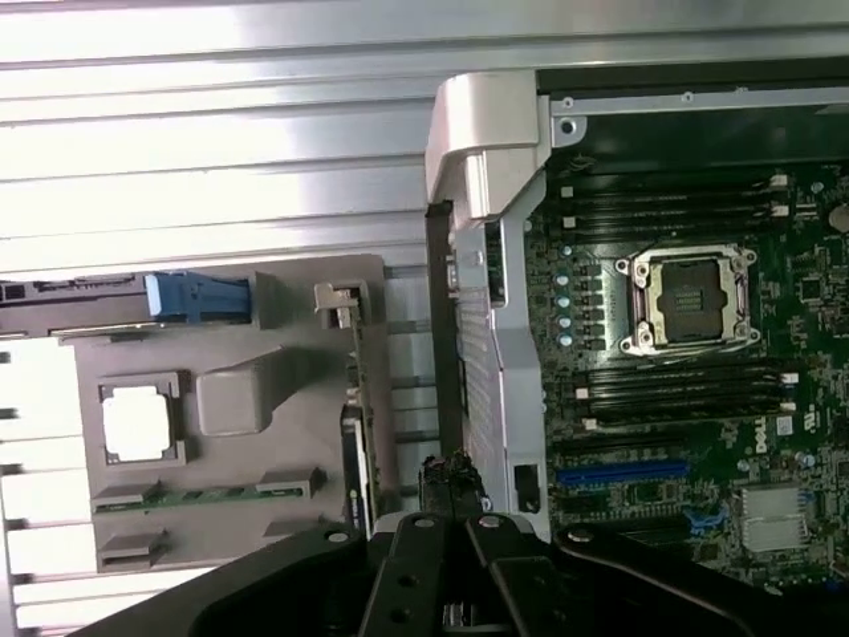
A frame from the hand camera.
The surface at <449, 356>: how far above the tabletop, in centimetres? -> 1.5
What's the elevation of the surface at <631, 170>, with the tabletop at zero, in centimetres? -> 1.8
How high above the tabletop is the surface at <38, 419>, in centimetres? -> 0.0
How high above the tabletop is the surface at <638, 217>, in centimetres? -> 1.6
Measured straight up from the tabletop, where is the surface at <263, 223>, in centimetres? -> 0.0
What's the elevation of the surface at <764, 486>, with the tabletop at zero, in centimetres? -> 1.5
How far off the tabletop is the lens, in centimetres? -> 37.4
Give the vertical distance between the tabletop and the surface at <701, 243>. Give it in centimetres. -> 1.5
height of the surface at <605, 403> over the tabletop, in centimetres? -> 1.7
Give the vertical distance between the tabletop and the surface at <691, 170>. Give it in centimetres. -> 1.8
